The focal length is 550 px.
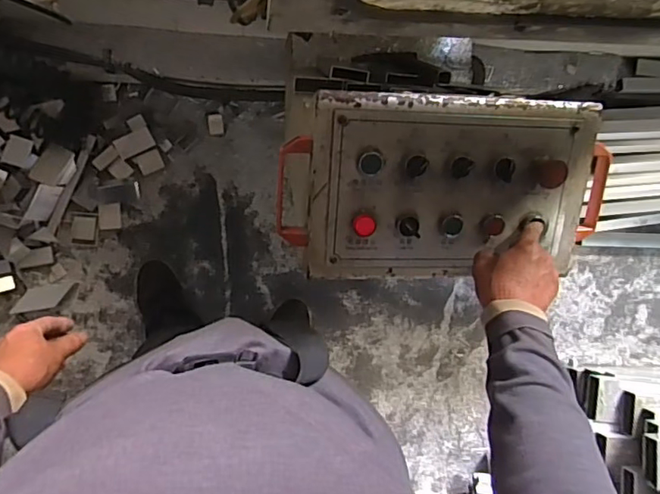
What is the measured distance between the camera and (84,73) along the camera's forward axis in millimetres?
1174

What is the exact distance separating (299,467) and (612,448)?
1.23m

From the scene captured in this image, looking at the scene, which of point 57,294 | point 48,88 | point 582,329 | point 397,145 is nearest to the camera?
point 397,145

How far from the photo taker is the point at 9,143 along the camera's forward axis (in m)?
1.16

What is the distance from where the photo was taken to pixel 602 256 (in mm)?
1641

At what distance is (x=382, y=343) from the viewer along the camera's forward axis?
1.46 metres

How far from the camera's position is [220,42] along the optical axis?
120.0 centimetres

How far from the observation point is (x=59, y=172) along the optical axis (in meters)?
1.25

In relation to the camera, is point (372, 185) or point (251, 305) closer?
point (372, 185)

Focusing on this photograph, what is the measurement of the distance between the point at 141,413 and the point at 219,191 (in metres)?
1.09

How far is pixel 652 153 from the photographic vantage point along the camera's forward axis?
1.50m

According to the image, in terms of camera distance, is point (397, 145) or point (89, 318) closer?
point (397, 145)

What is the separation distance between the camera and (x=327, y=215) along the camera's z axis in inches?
25.69

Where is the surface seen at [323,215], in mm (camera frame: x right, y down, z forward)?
(-9, -39, 652)

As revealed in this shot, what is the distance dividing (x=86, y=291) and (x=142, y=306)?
0.453ft

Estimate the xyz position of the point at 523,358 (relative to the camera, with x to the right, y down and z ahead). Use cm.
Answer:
(18.3, 10.4, 52.9)

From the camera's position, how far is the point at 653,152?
59.00 inches

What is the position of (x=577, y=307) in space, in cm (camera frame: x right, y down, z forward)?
(71.0, 17.0, 159.6)

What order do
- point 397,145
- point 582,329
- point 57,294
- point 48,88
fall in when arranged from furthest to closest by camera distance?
point 582,329 > point 57,294 > point 48,88 > point 397,145

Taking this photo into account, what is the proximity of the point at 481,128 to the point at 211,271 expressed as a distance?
90.8cm

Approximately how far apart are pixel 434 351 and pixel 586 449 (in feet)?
3.35

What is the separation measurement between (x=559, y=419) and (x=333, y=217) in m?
0.32

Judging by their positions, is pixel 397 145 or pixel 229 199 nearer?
pixel 397 145
